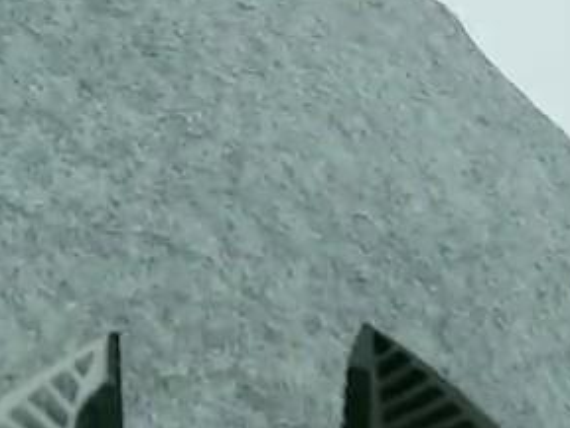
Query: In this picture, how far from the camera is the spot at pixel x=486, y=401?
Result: 307 mm, roughly.
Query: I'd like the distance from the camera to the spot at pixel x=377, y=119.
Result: Maybe 370 mm.
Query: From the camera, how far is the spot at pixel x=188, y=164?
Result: Approximately 290 mm.
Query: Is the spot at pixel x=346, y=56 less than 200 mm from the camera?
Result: No.
